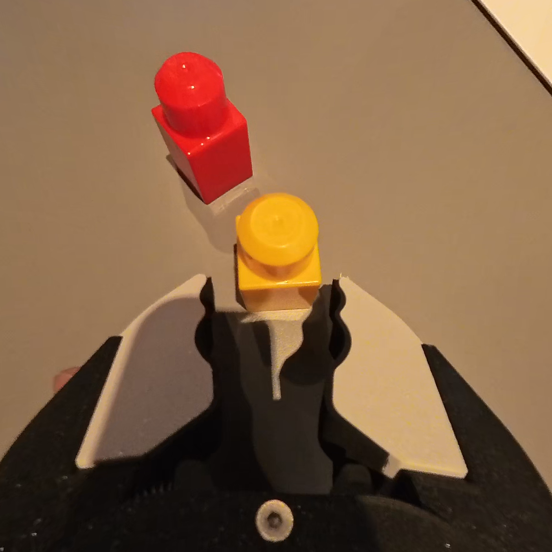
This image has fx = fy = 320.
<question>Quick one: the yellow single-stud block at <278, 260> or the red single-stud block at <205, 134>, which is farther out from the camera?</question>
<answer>the red single-stud block</answer>
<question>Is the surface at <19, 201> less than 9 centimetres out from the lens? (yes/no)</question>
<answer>no</answer>
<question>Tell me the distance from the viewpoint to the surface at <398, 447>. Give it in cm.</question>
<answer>approx. 6.3 centimetres</answer>
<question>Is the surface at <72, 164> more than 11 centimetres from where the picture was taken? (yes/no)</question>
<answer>yes</answer>
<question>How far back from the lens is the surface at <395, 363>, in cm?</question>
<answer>approx. 8.5 centimetres</answer>
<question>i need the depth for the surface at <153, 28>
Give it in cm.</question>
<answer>approx. 21.6 centimetres</answer>
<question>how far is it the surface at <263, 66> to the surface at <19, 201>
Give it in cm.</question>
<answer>approx. 16.1 centimetres</answer>
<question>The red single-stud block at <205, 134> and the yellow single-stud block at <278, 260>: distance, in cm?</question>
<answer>approx. 7.0 centimetres</answer>
